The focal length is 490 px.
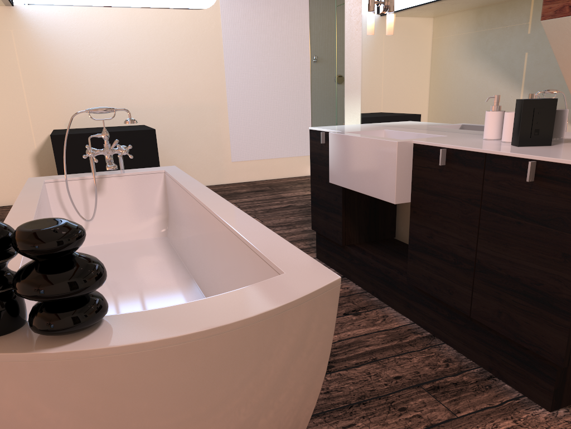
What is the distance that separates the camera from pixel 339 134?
8.19 feet

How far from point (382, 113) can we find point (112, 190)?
5.26 ft

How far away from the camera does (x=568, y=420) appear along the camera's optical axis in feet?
5.38

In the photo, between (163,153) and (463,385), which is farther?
(163,153)

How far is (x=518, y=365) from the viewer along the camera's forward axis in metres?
1.77

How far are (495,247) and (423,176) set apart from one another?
0.45m

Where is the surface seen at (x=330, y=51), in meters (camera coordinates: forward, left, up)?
(5.52, -0.51, 2.04)

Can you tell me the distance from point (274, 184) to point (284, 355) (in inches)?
192

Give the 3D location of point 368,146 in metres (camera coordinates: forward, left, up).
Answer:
(2.26, -0.38, 0.40)

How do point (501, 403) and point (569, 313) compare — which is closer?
point (569, 313)

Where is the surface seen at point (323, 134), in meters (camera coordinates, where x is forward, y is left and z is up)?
(2.81, -0.21, 0.56)

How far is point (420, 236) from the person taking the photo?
2.13 meters

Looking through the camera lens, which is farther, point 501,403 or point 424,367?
point 424,367

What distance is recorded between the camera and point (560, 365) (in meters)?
1.57

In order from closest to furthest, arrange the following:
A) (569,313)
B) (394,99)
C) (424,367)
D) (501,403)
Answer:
1. (569,313)
2. (501,403)
3. (424,367)
4. (394,99)

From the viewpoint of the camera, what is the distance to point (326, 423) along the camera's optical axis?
167 centimetres

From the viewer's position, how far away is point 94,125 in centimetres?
529

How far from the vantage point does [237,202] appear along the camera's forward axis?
499cm

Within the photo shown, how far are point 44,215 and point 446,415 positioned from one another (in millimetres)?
1838

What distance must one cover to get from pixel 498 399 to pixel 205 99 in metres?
4.76

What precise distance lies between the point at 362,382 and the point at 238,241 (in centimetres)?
79

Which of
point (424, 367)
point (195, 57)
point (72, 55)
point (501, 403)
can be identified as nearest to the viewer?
point (501, 403)

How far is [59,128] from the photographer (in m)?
5.17
